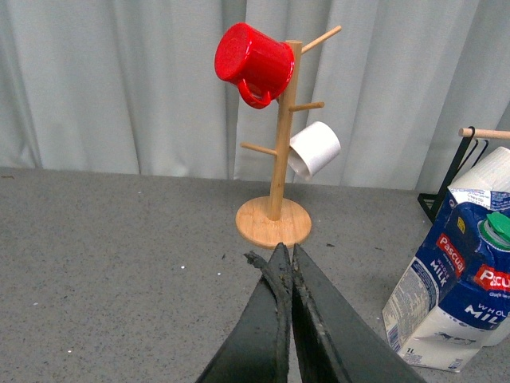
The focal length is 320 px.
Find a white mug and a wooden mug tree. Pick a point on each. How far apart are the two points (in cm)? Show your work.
White mug: pixel (315, 145), depth ≈ 47.0 cm
Wooden mug tree: pixel (268, 221), depth ≈ 54.5 cm
Gap across the image ≈ 13.5 cm
Depth gap = 54.5 - 47.0 = 7.5 cm
Total distance = sqrt(gap across the image^2 + depth gap^2) = sqrt(13.5^2 + 7.5^2) = 15.4 cm
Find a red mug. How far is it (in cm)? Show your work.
Position in the image: (252, 60)
Opposite edges: (217, 49), (287, 84)
Apparent size = sqrt((287 - 217)^2 + (84 - 49)^2) = 78 px
Physical size ≈ 9.2 cm
Distance = focal length * physical size / apparent size = 320 * 9.2 / 78 = 37.7 cm
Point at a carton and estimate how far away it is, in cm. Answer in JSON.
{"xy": [445, 310], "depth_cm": 29.2}
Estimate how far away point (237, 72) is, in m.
0.349
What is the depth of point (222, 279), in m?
0.450
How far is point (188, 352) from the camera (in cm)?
35.9
